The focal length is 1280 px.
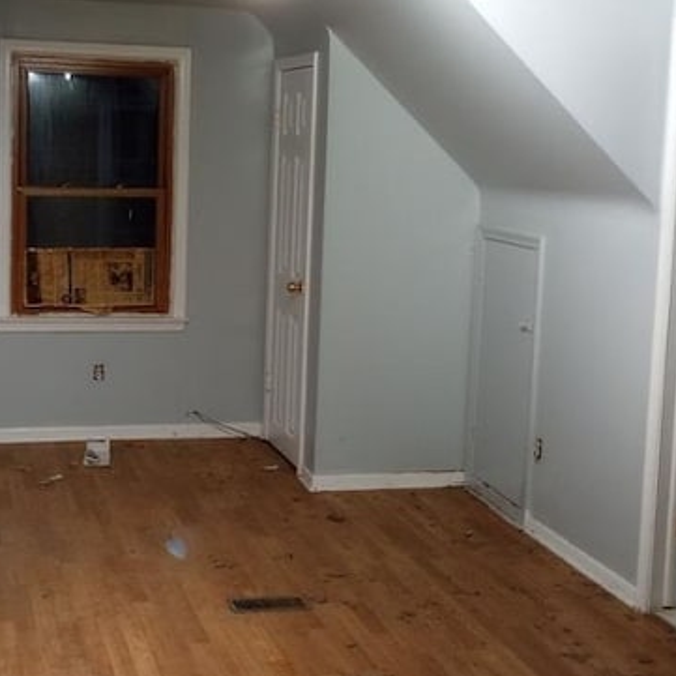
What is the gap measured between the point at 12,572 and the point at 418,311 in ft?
7.00

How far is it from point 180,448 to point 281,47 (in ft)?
6.63

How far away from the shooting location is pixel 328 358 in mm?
5614

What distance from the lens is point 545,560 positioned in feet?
16.2

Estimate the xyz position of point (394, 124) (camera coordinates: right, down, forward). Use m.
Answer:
(0.24, -0.92, 5.50)

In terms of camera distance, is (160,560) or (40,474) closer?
(160,560)

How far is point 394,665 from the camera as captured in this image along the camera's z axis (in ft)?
12.9

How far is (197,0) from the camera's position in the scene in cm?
578

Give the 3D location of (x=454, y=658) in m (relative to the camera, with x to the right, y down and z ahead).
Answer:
(0.35, 0.98, 4.01)

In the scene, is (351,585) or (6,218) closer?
(351,585)

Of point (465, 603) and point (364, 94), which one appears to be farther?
point (364, 94)

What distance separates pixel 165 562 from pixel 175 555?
92 mm

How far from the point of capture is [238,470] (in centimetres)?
596

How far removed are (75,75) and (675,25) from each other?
3.07m

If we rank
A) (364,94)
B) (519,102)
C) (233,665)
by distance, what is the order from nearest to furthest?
(233,665) → (519,102) → (364,94)

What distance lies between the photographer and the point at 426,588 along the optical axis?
4609 mm

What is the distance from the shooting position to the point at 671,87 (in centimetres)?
418

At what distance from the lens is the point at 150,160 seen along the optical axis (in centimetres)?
630

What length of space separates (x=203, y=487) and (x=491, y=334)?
1.43 meters

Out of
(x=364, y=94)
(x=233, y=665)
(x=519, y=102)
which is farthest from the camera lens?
(x=364, y=94)

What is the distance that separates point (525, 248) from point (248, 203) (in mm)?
1707

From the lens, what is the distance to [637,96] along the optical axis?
13.9 feet

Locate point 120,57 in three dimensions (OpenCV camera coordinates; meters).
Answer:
(-1.05, -1.36, 6.08)
